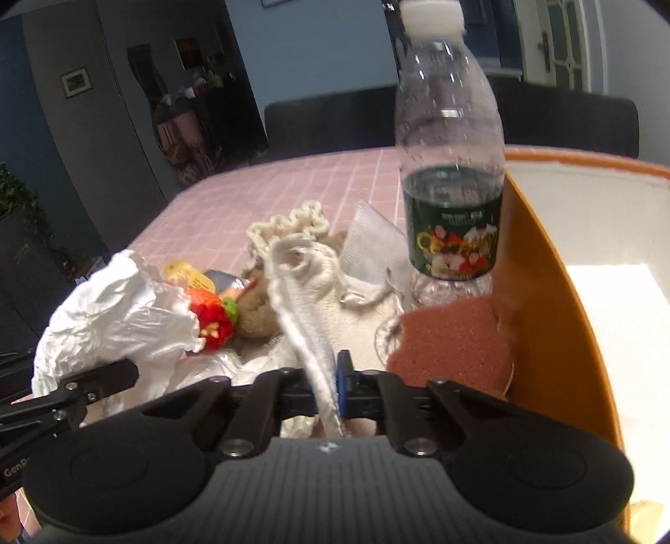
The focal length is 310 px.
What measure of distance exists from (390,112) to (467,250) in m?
0.546

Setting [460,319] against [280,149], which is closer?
[460,319]

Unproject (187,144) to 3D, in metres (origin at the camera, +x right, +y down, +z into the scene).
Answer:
(-1.328, -1.280, 2.494)

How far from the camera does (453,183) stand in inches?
5.59

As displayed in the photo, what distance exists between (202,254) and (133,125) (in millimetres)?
2580

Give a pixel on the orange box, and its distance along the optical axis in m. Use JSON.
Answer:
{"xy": [557, 293], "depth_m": 0.102}

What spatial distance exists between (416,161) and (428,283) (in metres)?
0.078

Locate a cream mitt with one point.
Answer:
(310,293)

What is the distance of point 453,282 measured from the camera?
18.3cm

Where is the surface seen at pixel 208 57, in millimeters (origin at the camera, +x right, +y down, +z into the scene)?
(-1428, -2636, 2772)

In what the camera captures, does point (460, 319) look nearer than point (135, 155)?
Yes

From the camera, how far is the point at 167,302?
143 millimetres

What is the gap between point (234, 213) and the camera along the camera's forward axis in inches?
19.58

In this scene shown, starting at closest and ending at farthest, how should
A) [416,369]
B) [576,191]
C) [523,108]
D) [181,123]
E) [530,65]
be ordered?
[416,369]
[576,191]
[523,108]
[530,65]
[181,123]

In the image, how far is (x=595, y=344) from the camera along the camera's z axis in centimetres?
7.2

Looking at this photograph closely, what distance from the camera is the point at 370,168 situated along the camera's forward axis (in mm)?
512

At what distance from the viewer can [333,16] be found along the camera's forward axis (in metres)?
1.301

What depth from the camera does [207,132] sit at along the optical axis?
2.618m

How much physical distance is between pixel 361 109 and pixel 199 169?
2499 millimetres
